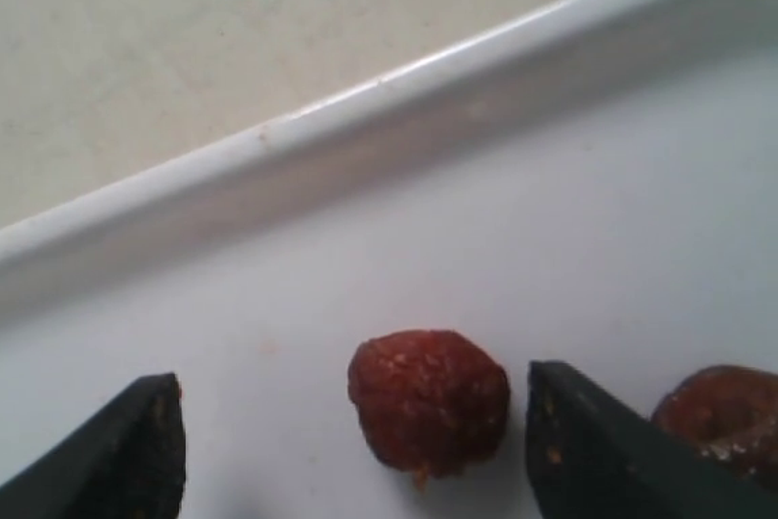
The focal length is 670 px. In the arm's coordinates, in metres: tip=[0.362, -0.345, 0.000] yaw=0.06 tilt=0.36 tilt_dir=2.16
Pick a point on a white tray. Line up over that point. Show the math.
White tray: at (550, 189)
Where the gripper would land: (351, 416)
Gap right in the picture: about 0.035 m
Gap up in the picture: about 0.041 m
Picture right, in the arm's axes = (cos(yaw), sin(yaw)) = (cos(0.06), sin(0.06)) = (0.998, 0.060)
Picture up, in the arm's axes = (-sin(yaw), cos(yaw)) = (-0.060, 0.998)
Move = gap right * picture right + gap up * picture up = 0.035 * (0.998, 0.060) + 0.041 * (-0.060, 0.998) = (0.032, 0.043) m
Target = tip + move = (0.362, -0.345) + (0.032, 0.043) = (0.394, -0.302) m
Distance to move = sqrt(0.032^2 + 0.043^2) = 0.054 m
Lined up to begin with (within 0.02 m)? 0.054 >= 0.02, so no
